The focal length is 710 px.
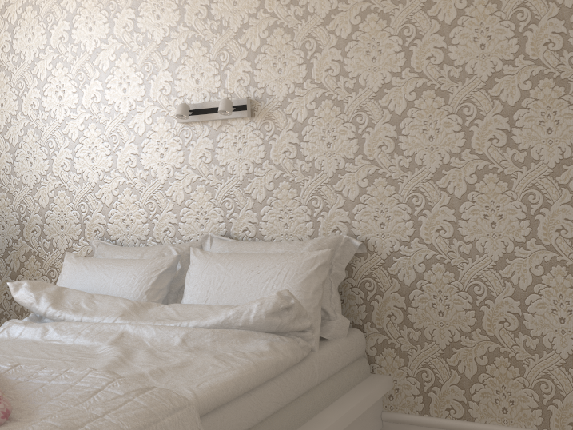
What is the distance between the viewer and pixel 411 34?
2361 millimetres

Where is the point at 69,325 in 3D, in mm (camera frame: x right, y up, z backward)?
(-679, -343, -2242)

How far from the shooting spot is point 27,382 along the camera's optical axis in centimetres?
159

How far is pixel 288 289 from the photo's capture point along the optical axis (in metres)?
2.25

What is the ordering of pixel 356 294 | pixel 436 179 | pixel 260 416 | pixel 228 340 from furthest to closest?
1. pixel 356 294
2. pixel 436 179
3. pixel 228 340
4. pixel 260 416

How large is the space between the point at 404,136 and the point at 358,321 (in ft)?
2.18

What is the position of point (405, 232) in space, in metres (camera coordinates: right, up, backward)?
(0.40, -0.06, -2.42)

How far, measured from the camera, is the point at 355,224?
8.19 ft

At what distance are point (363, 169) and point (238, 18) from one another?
77 centimetres

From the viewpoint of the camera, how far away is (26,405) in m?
1.46

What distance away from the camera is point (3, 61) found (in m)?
3.25

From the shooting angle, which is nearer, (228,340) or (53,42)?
(228,340)

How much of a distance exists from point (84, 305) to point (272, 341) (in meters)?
0.76

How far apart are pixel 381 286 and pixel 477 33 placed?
906 mm

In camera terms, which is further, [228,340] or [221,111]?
[221,111]

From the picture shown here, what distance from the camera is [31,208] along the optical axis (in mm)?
3208

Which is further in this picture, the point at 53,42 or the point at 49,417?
the point at 53,42

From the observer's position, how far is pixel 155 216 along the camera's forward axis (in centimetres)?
289

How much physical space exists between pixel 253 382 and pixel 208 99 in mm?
1304

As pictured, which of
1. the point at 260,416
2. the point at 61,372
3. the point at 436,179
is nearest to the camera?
the point at 61,372

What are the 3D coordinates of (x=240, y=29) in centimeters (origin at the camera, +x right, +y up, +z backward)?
(-18, 71, -266)

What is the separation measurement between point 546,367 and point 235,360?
3.29 feet

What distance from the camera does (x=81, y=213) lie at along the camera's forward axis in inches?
121
